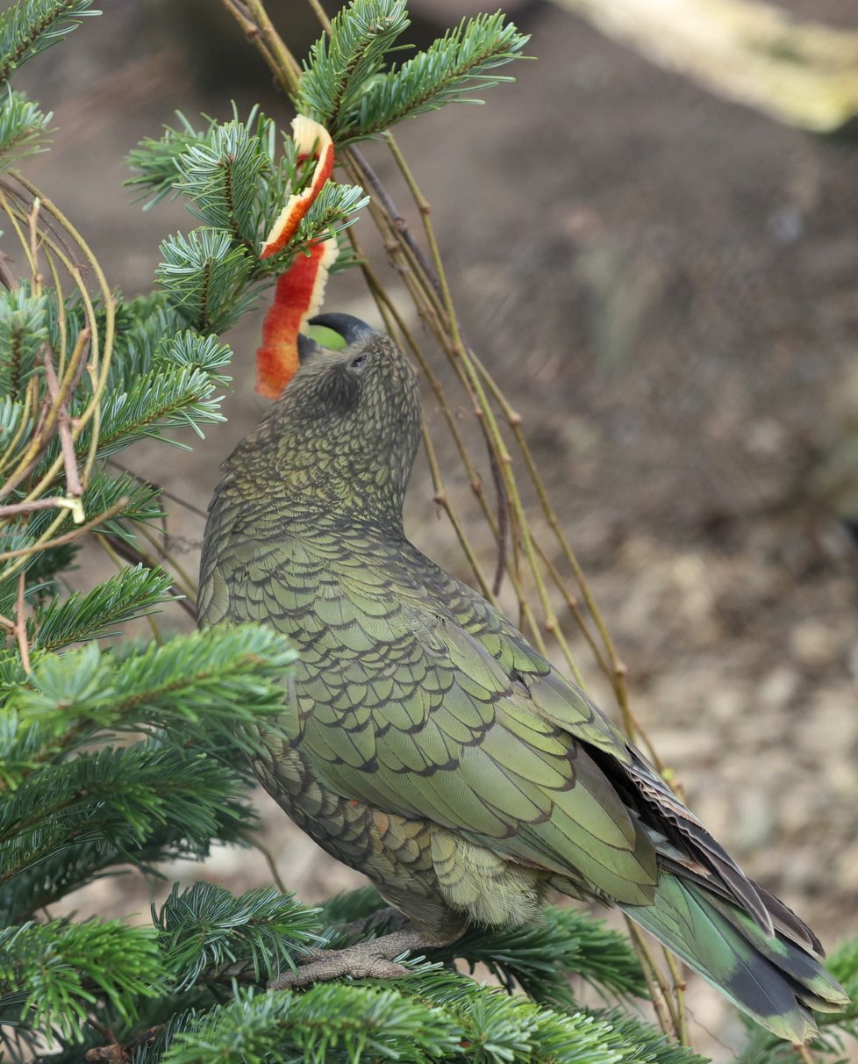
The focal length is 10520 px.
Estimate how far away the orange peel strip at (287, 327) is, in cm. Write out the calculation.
Endpoints: (318, 242), (265, 398)
Actual size ≈ 9.6 cm
Size in pixels = √((318 − 265)² + (398 − 242)²) = 165 px
Distance = focal length × actual size / size in pixels = 10520 × 9.6 / 165 = 612.1 cm
